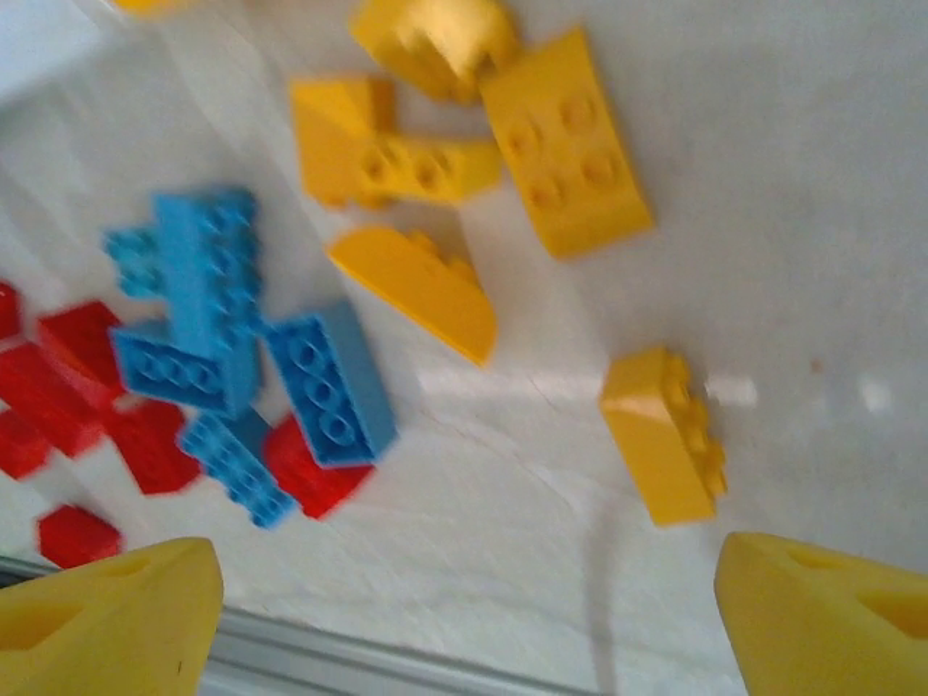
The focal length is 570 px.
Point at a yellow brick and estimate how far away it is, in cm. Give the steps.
Position in the image: (398, 267)
Edge pixels: (352, 232), (496, 330)
Apparent size = √((496 − 352)² + (330 − 232)²) = 174 px
Actual size ≈ 5.6 cm
Distance from the camera = focal length × actual size ÷ apparent size = 570 × 5.6 ÷ 174 = 18.3 cm
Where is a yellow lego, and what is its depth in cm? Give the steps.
Position in the image: (545, 105)
Edge pixels: (529, 54), (598, 245)
Apparent size = √((598 − 529)² + (245 − 54)²) = 203 px
Actual size ≈ 5.8 cm
Distance from the camera = focal length × actual size ÷ apparent size = 570 × 5.8 ÷ 203 = 16.3 cm
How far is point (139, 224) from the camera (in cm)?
25.7
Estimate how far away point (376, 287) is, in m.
0.180
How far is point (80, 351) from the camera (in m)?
0.264
